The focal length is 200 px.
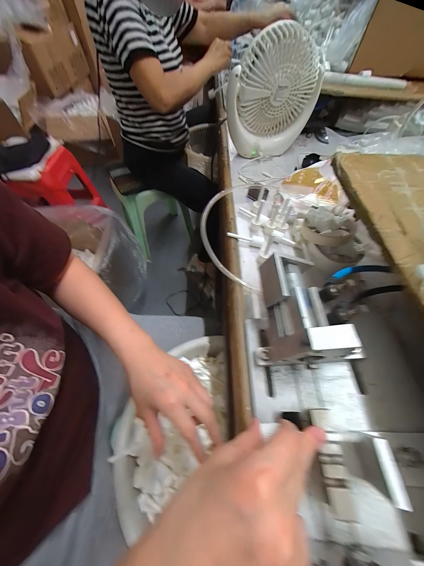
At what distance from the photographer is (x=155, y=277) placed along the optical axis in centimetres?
116.3

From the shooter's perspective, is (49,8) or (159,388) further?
(49,8)

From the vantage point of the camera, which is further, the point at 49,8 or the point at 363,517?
the point at 49,8

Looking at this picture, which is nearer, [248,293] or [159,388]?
[159,388]

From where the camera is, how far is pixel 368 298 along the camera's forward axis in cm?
23.8

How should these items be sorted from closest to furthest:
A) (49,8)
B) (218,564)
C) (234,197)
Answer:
(218,564)
(234,197)
(49,8)

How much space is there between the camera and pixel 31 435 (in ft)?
0.638

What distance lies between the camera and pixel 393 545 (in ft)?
0.514

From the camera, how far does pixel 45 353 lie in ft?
0.727

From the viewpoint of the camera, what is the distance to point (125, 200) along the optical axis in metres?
0.919

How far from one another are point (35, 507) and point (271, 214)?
0.564 metres

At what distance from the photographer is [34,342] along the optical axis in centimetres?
21.2

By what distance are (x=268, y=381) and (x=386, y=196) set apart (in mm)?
261

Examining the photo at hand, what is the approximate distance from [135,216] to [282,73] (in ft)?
2.524

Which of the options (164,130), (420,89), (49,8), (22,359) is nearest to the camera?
(22,359)

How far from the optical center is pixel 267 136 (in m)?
0.502

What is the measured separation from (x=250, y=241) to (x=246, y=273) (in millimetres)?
66

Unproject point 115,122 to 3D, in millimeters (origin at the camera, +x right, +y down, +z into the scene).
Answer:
(-569, -947, 1206)

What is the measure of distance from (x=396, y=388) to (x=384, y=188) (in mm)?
229

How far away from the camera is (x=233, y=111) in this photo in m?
0.440

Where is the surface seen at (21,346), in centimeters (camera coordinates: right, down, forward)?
(-19.0, 6.3, 20.3)

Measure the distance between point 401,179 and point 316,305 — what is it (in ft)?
0.676

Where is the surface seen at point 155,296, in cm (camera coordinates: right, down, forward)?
(-31.9, 7.9, 115.0)
